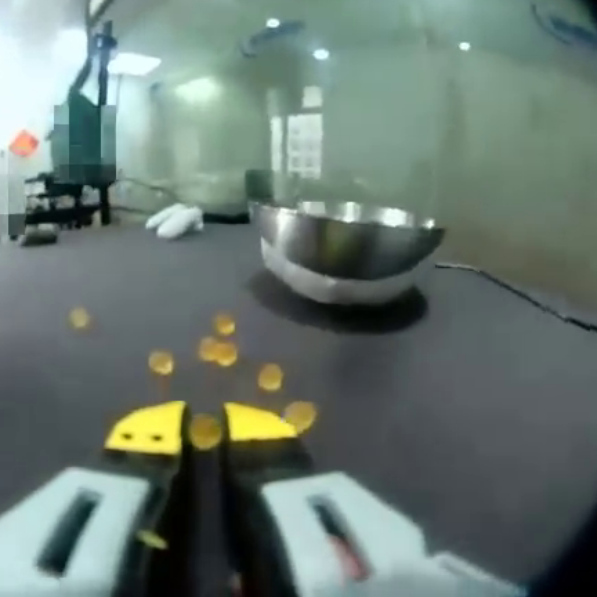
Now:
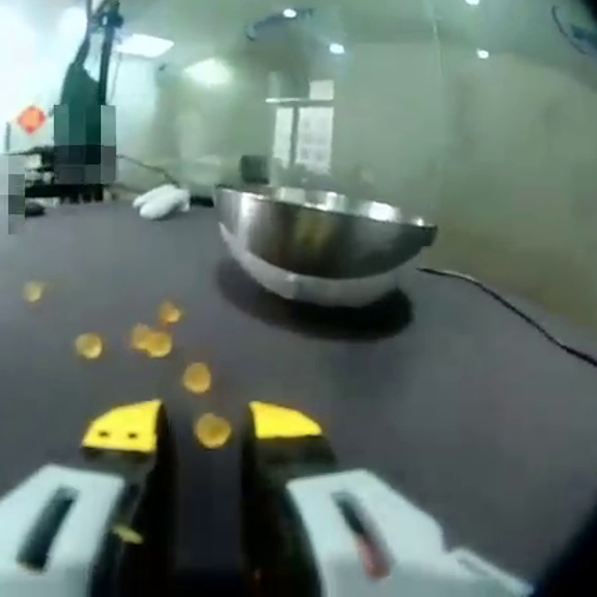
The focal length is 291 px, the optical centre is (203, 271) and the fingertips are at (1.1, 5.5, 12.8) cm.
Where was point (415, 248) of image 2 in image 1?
[428, 248]
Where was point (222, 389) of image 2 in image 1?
[287, 388]
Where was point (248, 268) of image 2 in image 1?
[284, 277]
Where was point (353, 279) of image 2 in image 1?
[378, 280]
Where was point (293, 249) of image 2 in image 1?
[327, 257]
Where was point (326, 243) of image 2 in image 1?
[354, 250]
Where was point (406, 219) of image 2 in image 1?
[419, 222]
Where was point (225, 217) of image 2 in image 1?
[266, 232]
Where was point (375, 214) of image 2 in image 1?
[389, 220]
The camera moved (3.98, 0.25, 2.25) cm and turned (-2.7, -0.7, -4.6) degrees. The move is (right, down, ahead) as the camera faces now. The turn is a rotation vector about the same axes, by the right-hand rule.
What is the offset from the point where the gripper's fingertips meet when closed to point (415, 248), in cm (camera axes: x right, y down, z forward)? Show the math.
Same point in image 1: (428, 248)
Lens distortion: too large to triangulate
Depth by eye ≈ 15.3 cm
Right of the camera ≈ 13.8 cm
Down from the camera ≈ -1.5 cm
From the fingertips = (right, down, depth) − fingertips = (13.8, -1.5, 15.3) − (1.1, 5.5, 12.8) = (12.7, -7.0, 2.5) cm
Would closing now pinch that exact spot? no
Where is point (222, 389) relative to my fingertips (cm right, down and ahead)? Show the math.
Same point in image 1: (287, 388)
Lens distortion: too large to triangulate
Depth by eye ≈ 14.6 cm
Right of the camera ≈ 1.0 cm
Down from the camera ≈ 6.3 cm
From the fingertips = (right, down, depth) − fingertips = (1.0, 6.3, 14.6) − (1.1, 5.5, 12.8) = (-0.1, 0.8, 1.8) cm
Would closing now pinch that exact spot? no
